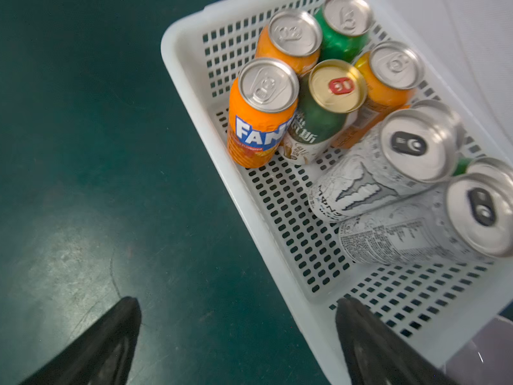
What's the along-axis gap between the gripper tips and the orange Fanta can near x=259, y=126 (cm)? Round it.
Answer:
14 cm
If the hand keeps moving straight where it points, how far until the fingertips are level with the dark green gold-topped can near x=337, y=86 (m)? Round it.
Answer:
0.17 m
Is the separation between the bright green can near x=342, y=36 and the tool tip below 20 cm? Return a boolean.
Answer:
False
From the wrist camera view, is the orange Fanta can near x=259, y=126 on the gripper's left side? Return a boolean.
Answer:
False
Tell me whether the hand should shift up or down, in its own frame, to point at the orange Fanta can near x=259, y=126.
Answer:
Up
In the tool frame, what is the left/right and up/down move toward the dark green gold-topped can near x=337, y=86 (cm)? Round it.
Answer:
Right by 10 cm, up by 8 cm
